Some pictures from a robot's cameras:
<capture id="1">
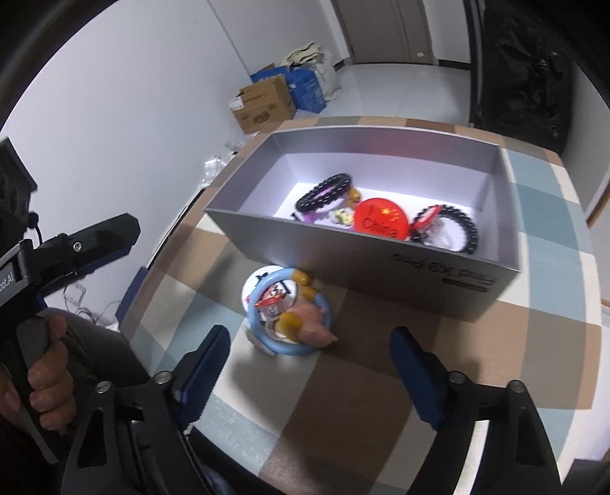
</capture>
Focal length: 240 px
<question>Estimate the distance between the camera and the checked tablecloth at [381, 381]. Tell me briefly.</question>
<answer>Roughly 11.6cm from the viewpoint.</answer>
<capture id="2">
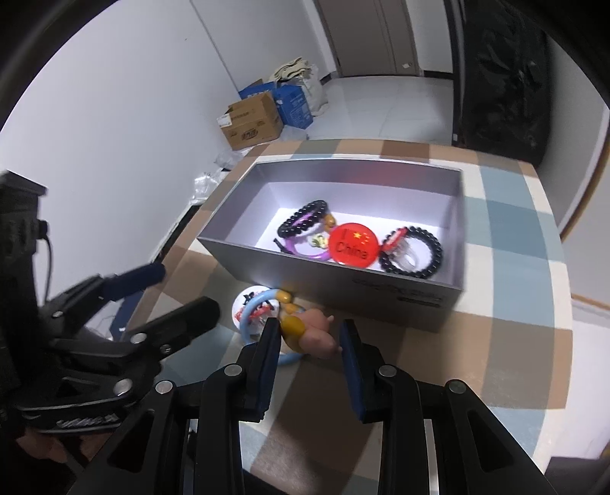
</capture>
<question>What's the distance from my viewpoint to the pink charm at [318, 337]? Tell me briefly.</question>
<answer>Estimated at 10.3cm.</answer>
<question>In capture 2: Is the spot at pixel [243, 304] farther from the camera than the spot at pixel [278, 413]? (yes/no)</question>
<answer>yes</answer>
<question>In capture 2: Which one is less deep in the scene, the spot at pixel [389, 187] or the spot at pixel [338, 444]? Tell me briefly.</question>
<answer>Looks like the spot at pixel [338, 444].</answer>
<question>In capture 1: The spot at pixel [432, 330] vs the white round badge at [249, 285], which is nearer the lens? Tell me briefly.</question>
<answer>The spot at pixel [432, 330] is nearer the lens.</answer>
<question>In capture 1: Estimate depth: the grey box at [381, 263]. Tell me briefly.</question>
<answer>Estimated at 10.6cm.</answer>
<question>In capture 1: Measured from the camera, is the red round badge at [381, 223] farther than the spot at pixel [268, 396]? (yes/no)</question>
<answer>yes</answer>
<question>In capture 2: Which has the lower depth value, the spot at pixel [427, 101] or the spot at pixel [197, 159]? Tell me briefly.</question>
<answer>The spot at pixel [197, 159], by the look of it.</answer>
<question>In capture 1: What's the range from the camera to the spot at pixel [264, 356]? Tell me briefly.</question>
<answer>Roughly 14.5cm.</answer>
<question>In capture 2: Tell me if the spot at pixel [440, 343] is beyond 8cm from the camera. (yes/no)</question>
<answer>yes</answer>
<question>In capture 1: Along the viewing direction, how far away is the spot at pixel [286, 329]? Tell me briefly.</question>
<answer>About 12.8cm.</answer>
